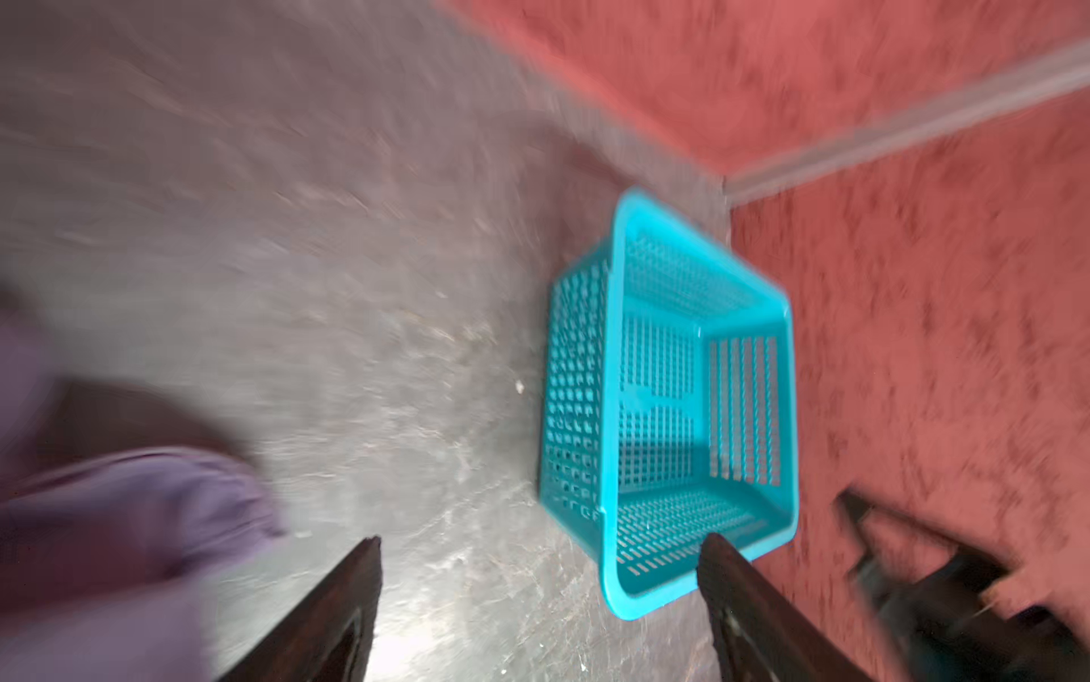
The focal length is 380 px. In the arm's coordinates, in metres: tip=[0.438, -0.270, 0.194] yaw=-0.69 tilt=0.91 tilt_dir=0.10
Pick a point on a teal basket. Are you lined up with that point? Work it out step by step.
Teal basket: at (671, 441)
Spot straight below the gripper: (338, 461)
Error right in the image ≈ 0.372 m
Error up in the image ≈ -0.021 m (measured parallel to the ground, though from here the point appears above the landing spot)
Image right, in the arm's axes = (cos(yaw), sin(yaw)) = (cos(-0.69), sin(-0.69)) = (0.771, -0.637)
Image up, in the arm's axes = (-sin(yaw), cos(yaw)) = (0.637, 0.771)
Move = error right × image right + error up × image up = 0.372 × (0.771, -0.637) + (-0.021) × (0.637, 0.771) = (0.273, -0.253) m
New position = tip + move = (0.438, -0.270) + (0.273, -0.253) = (0.711, -0.523) m
Length of the move = √(0.273² + (-0.253)²) = 0.372 m
Lined up (within 0.02 m)? 0.372 ≥ 0.02, so no
